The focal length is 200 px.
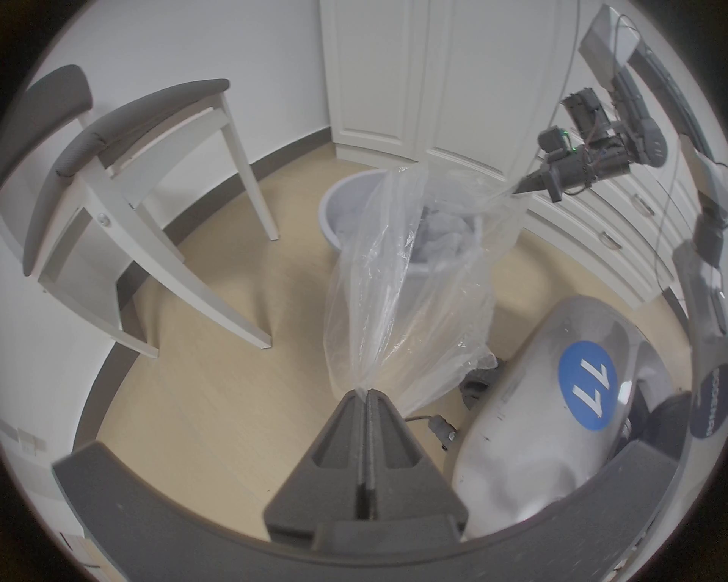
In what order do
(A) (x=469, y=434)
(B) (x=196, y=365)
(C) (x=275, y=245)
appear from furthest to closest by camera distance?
(C) (x=275, y=245), (B) (x=196, y=365), (A) (x=469, y=434)

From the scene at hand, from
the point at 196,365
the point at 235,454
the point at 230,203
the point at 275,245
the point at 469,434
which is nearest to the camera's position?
the point at 469,434

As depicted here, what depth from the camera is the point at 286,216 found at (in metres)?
0.621

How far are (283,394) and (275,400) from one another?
0.074 feet

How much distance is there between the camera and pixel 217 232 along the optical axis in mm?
601

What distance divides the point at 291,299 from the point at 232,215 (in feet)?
1.641

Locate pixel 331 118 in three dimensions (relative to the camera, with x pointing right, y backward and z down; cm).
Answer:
(-13.8, -67.0, -75.1)

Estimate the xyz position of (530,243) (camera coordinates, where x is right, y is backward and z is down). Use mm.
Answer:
(598, -559, -173)

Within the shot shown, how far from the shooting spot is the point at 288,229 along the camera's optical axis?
1.915 feet

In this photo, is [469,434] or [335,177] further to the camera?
[335,177]

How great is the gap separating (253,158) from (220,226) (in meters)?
0.346

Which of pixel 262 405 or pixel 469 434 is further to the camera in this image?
pixel 262 405

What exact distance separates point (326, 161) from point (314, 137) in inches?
8.55

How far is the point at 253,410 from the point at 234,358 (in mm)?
126

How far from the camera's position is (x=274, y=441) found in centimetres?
29.9

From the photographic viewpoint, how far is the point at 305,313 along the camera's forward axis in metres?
0.437

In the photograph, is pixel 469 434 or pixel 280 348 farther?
pixel 280 348

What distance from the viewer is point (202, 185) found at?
1.842 feet

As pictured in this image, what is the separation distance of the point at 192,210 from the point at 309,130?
702 mm

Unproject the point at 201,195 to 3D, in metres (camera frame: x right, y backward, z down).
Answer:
(-0.633, -0.580, -0.378)

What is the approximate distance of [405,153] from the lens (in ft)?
2.135

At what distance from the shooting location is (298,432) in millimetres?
311

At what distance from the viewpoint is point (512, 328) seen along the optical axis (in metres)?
0.408
